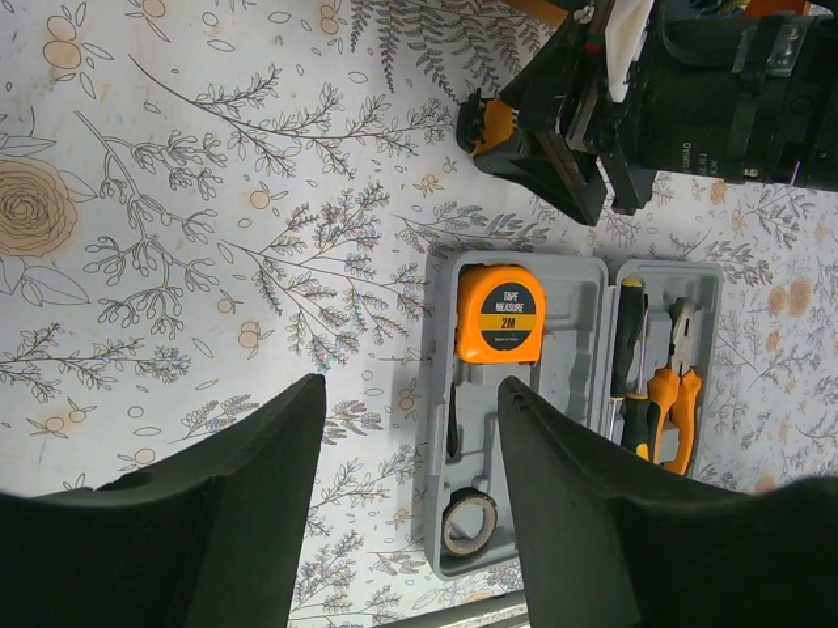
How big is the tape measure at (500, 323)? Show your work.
Actual size ≈ 5.7 cm
Opposite edges: (500, 266), (500, 363)
Apparent size = 363 - 266 = 97 px
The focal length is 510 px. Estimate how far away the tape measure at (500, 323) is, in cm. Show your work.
Distance from the camera = focal length · actual size / apparent size = 510 · 5.7 / 97 = 30.0 cm
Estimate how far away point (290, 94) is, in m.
0.247
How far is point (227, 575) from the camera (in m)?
0.074
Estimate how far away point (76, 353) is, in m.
0.222
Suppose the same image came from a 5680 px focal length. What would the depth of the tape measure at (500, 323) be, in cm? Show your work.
Distance from the camera = focal length · actual size / apparent size = 5680 · 5.7 / 97 = 333.8 cm
